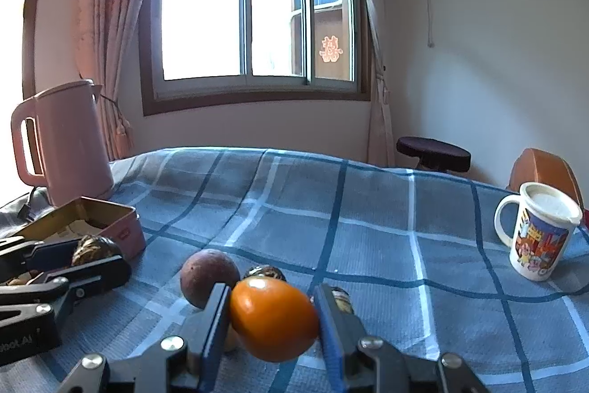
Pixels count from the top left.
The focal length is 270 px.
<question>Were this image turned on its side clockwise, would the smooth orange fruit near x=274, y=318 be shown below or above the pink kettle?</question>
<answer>below</answer>
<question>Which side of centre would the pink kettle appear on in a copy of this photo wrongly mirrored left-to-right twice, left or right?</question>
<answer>left</answer>
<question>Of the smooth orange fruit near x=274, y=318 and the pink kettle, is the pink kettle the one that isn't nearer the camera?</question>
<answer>yes</answer>
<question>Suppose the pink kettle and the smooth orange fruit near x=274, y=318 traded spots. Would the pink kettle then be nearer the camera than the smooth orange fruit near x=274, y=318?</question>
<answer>yes</answer>
